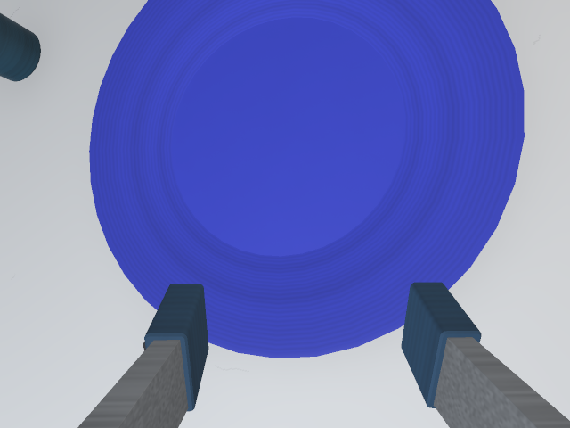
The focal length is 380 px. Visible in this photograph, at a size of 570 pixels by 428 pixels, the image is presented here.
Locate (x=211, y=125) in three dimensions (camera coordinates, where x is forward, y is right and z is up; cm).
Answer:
(25.1, -4.9, 5.9)

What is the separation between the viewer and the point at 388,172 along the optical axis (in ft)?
0.704

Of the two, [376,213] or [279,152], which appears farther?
[279,152]

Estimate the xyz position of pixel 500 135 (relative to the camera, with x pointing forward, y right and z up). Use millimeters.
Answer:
(188, 108, 39)

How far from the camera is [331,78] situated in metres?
0.230

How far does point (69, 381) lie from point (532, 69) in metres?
0.354

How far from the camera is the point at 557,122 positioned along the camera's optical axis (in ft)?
0.642

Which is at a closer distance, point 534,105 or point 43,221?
point 534,105

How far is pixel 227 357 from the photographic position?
236mm

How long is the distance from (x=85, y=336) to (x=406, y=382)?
0.718ft

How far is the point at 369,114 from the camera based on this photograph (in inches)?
8.70

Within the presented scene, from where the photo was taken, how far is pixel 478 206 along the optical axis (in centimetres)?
18.8

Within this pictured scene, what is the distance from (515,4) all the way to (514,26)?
0.042ft

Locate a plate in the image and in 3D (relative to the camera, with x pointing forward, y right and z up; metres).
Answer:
[305,160], at (0.230, 0.013, 0.033)

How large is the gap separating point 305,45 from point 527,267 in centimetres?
18.0

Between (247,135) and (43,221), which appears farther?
(43,221)

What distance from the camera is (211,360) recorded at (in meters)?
0.239

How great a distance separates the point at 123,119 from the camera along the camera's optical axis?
0.856 ft
